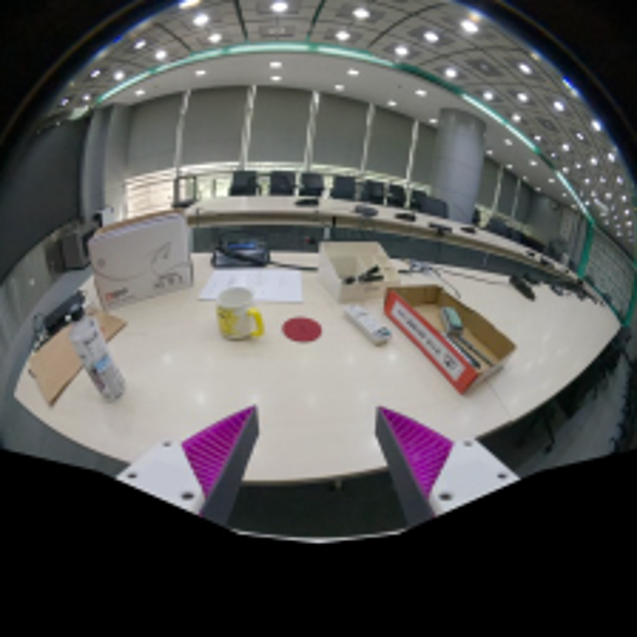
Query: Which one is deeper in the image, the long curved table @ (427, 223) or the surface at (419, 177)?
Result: That's the surface at (419, 177).
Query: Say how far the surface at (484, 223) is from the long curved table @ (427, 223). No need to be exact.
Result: The distance is about 21 feet.
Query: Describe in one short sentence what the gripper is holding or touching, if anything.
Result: The gripper is open and isn't holding anything.
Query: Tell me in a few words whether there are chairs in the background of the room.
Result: Yes, there are.
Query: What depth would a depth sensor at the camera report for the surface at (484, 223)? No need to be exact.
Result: Its depth is about 21 feet.
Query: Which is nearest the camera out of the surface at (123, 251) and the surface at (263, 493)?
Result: The surface at (123, 251) is closest.
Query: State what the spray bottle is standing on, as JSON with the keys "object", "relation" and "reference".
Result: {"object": "spray bottle", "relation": "on", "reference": "table"}
